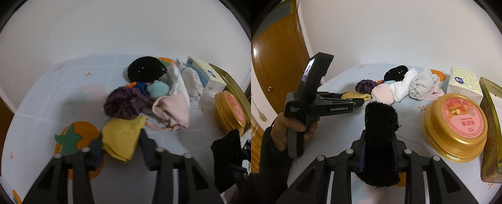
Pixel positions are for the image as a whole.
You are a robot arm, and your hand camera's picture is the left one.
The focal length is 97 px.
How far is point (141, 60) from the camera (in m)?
0.196
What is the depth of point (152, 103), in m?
0.154
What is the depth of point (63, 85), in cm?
21.2
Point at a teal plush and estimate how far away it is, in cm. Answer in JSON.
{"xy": [158, 90], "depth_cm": 15.1}
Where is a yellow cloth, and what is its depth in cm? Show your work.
Position in the image: (122, 138)
Edges: (103, 126), (138, 141)
Apparent size = √((138 - 103)² + (141 - 126)²) = 38 px
True size ≈ 4.6 cm
Distance from the camera = focal length × true size / apparent size = 97 × 4.6 / 38 = 11.7 cm
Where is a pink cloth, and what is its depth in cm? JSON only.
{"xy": [172, 111], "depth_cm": 11.8}
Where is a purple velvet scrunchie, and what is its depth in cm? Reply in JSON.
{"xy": [125, 105], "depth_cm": 12.5}
